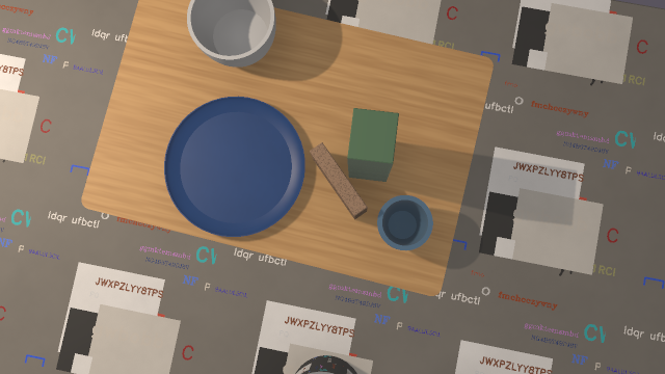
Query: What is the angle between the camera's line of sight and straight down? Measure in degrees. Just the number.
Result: 6
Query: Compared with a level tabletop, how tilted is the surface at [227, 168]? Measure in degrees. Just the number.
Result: 0
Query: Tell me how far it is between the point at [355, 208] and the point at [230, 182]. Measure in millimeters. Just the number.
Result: 149
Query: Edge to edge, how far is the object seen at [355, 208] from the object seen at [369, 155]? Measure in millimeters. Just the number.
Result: 5
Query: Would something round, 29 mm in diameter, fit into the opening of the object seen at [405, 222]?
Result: Yep.
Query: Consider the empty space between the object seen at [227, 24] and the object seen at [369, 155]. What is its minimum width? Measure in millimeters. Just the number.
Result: 120
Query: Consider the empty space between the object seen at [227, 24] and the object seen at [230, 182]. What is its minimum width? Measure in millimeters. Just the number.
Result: 31
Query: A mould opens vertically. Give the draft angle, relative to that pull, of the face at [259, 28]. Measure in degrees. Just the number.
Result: 89
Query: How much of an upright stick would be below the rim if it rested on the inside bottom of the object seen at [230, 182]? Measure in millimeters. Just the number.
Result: 9
